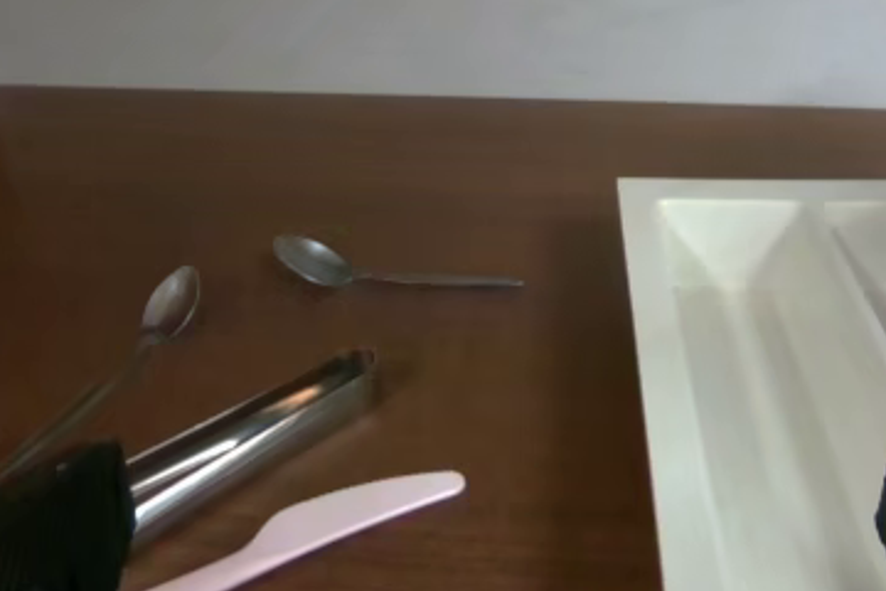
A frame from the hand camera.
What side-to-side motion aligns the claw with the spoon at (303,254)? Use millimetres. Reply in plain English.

The lateral move that lines the hand up with the spoon at (303,254) is 110 millimetres to the left.

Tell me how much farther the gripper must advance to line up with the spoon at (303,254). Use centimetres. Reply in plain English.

Projected onto the approach axis, the distance from the fingertips to the spoon at (303,254) comes to 29.5 centimetres.

